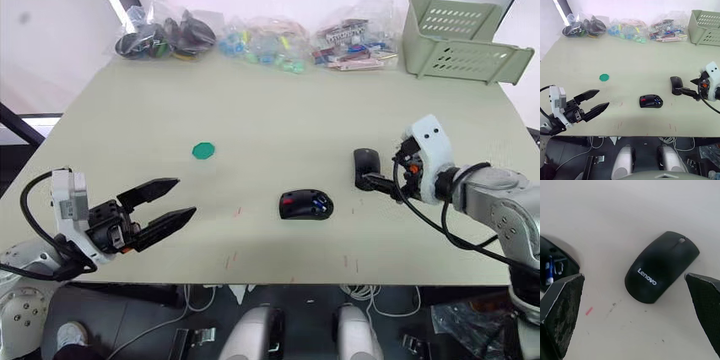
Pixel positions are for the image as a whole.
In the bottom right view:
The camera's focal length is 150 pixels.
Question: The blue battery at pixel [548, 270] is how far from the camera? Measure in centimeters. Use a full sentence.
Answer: The blue battery at pixel [548, 270] lies at roughly 16.7 cm from the camera.

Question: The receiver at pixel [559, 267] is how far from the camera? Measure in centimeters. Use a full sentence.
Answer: The receiver at pixel [559, 267] lies at roughly 17.2 cm from the camera.

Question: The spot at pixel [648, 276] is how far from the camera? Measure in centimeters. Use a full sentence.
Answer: The spot at pixel [648, 276] lies at roughly 16.8 cm from the camera.

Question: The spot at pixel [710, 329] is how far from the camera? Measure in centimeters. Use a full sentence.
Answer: The spot at pixel [710, 329] lies at roughly 7.7 cm from the camera.

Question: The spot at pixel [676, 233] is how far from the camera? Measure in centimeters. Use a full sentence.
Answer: The spot at pixel [676, 233] lies at roughly 20.4 cm from the camera.

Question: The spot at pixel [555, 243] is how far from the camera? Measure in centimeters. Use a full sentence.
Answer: The spot at pixel [555, 243] lies at roughly 20.9 cm from the camera.

